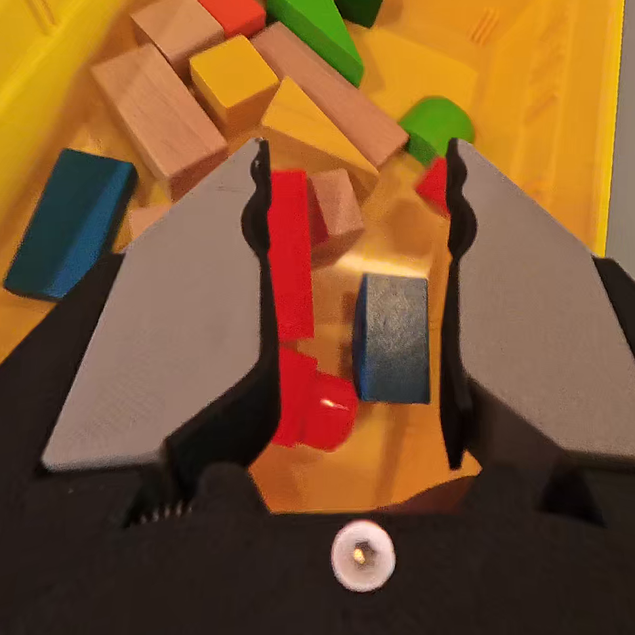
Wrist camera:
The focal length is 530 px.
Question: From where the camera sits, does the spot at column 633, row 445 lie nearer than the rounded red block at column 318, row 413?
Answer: yep

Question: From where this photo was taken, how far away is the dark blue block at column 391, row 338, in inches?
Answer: 8.8 in

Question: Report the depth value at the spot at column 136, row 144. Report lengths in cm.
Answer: 22.1 cm

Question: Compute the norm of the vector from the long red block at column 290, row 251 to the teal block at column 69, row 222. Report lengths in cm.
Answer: 9.0 cm

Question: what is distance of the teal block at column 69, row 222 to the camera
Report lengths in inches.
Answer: 8.5 in

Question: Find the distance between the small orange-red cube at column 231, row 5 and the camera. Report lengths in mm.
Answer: 230 mm

